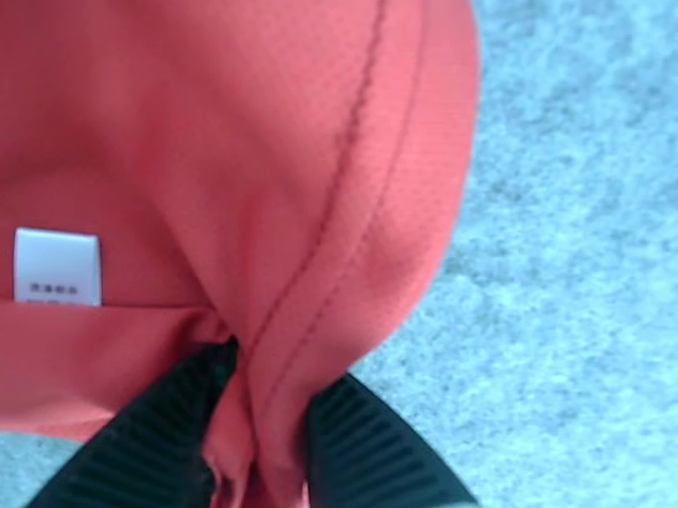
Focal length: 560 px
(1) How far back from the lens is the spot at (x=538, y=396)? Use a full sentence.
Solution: From the viewpoint of this photo, the spot at (x=538, y=396) is 5.2 inches away.
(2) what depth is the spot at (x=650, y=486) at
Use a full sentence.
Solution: The distance from the camera to the spot at (x=650, y=486) is 5.6 inches.
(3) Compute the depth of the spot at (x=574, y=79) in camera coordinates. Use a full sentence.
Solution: In camera coordinates, the spot at (x=574, y=79) has a depth of 4.1 inches.
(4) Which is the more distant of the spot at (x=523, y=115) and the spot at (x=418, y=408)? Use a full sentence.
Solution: From the camera's viewpoint, the farther of the spot at (x=523, y=115) and the spot at (x=418, y=408) is the spot at (x=418, y=408).
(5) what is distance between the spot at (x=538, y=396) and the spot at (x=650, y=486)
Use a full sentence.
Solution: The distance from the spot at (x=538, y=396) to the spot at (x=650, y=486) is 1.6 inches.
